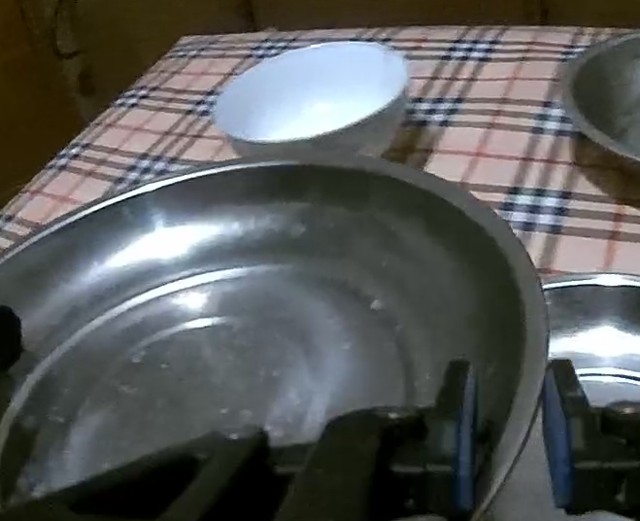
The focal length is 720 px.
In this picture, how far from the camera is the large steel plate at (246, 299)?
about 22.6 cm
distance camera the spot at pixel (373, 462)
about 8.4 cm
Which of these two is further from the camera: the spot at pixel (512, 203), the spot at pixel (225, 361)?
the spot at pixel (512, 203)
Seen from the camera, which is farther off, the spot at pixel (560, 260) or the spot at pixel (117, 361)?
the spot at pixel (560, 260)
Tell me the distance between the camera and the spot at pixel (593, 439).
about 9.7 cm
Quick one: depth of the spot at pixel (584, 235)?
about 39.0 cm
